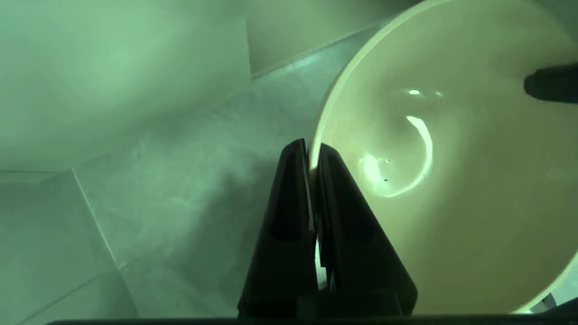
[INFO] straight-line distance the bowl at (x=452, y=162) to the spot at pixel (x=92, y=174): 693 mm
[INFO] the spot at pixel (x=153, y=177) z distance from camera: 648 mm
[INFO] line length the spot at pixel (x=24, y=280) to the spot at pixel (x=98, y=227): 205 mm
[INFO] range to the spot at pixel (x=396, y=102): 156 mm
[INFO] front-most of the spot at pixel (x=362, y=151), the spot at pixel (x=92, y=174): The spot at pixel (x=362, y=151)
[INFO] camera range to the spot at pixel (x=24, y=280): 434 mm
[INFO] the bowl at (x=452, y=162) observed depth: 166 mm
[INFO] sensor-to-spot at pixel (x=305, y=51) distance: 553 mm
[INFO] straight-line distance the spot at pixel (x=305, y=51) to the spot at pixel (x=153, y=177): 419 mm
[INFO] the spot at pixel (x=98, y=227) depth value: 635 mm
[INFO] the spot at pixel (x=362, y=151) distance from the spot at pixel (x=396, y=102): 31 mm
